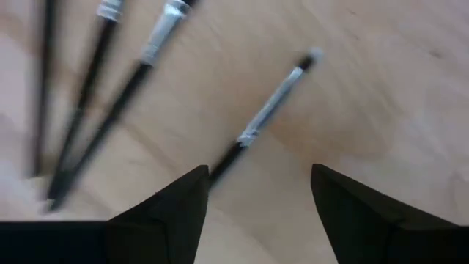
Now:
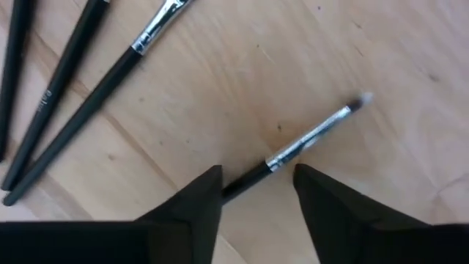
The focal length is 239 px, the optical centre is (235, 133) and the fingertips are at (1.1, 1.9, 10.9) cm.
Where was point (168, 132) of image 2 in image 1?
[179, 131]
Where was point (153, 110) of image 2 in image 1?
[165, 114]
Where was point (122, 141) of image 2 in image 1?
[141, 146]
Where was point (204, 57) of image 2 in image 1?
[208, 61]
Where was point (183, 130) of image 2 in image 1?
[194, 129]
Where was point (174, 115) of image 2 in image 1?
[182, 116]
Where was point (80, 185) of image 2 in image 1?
[110, 188]
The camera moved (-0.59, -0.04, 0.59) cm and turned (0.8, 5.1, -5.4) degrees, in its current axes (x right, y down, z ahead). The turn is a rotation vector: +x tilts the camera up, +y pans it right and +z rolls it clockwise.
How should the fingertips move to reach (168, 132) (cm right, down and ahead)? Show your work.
Match in image 1: (179, 131)
Lens distortion: small, but the parallax is too slight for a reliable depth
Depth by eye ≈ 10.5 cm
Right of the camera = (x - centre x) * depth / focal length = (168 - 235) * 10.5 / 239 = -2.9 cm
Down from the camera = (y - centre y) * depth / focal length = (132 - 133) * 10.5 / 239 = 0.0 cm
Offset = (right, down, depth) - fingertips = (-2.9, 0.0, 10.5) - (1.1, 1.9, 10.9) = (-4.0, -1.9, -0.4) cm
Between the fingers? no
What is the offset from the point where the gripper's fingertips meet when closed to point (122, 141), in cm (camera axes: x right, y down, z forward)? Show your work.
Match in image 1: (141, 146)
Lens distortion: small
Corrected for the turn = (141, 146) rotated by (-0.8, -5.1, 5.4) degrees = (114, 140)
Disparity in x = 114 - 122 = -8 px, too small to triangulate
Depth by eye ≈ 10.7 cm
Right of the camera = (x - centre x) * depth / focal length = (122 - 235) * 10.7 / 239 = -5.1 cm
Down from the camera = (y - centre y) * depth / focal length = (141 - 133) * 10.7 / 239 = 0.4 cm
Offset = (right, down, depth) - fingertips = (-5.1, 0.4, 10.7) - (1.1, 1.9, 10.9) = (-6.2, -1.5, -0.2) cm
Between the fingers? no
